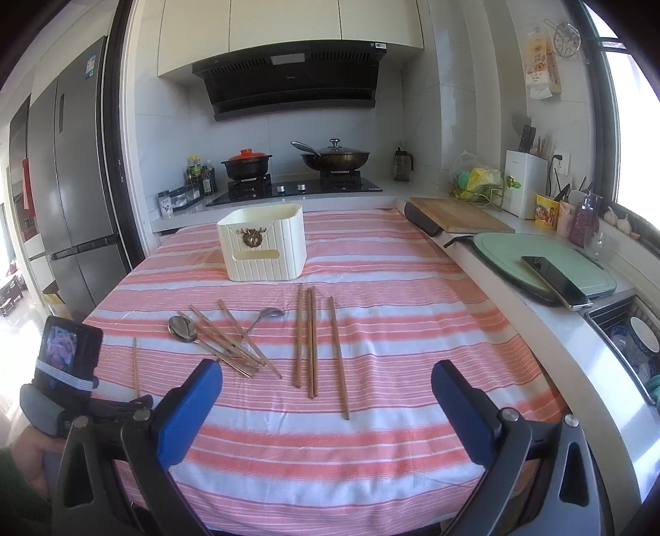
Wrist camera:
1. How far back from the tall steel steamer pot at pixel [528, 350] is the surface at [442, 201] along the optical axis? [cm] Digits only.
Can't see any tall steel steamer pot.
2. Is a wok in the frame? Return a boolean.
True
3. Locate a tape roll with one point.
Tape roll not visible.
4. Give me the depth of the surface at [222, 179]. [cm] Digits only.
135.4
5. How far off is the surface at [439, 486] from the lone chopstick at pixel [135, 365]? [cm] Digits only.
42.9
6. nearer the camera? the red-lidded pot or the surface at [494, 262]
surface at [494, 262]
